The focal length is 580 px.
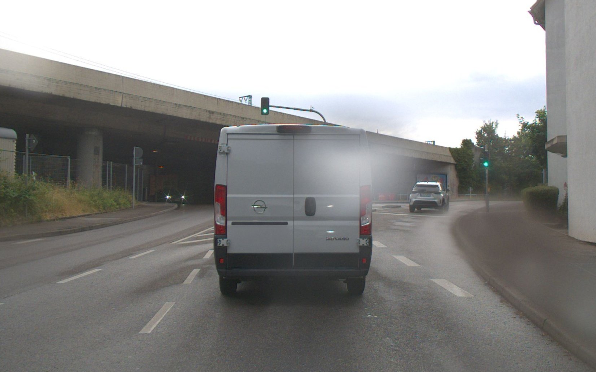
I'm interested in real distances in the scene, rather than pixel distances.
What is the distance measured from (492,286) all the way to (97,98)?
2936cm

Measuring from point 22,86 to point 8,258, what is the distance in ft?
68.7

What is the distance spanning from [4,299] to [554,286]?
7.39m

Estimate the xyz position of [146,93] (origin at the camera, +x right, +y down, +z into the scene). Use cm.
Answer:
(-934, -547, 3618)

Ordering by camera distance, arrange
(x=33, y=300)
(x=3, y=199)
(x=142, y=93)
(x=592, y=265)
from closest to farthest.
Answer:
1. (x=33, y=300)
2. (x=592, y=265)
3. (x=3, y=199)
4. (x=142, y=93)

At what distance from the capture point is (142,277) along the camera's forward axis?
31.4 feet

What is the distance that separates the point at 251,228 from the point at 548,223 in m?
15.3

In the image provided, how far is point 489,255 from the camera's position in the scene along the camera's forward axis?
1142 cm

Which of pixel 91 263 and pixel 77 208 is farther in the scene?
pixel 77 208

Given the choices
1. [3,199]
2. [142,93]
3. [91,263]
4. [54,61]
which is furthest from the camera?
[142,93]

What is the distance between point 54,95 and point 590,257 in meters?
28.5

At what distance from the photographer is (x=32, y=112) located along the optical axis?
33.3 m

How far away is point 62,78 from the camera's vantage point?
31.9 meters

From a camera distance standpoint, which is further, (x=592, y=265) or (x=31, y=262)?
(x=31, y=262)

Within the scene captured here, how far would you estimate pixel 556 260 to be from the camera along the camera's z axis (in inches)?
413

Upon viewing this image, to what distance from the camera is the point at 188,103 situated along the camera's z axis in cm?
3878

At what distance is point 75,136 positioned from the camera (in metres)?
42.8

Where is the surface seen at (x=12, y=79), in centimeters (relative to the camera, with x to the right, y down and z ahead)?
(-1442, -516, 2981)

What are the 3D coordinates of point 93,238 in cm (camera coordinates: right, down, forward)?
(-578, 141, 1666)

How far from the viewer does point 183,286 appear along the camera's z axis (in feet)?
28.3

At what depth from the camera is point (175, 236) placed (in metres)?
17.0

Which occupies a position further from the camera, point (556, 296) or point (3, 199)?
point (3, 199)

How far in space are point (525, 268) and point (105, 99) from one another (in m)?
29.1
